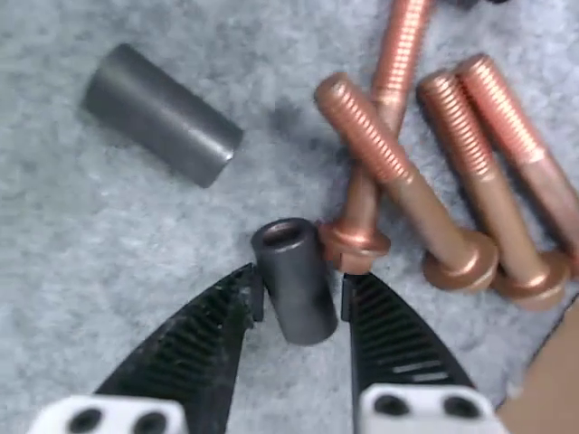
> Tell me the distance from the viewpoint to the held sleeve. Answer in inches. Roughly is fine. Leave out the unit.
5
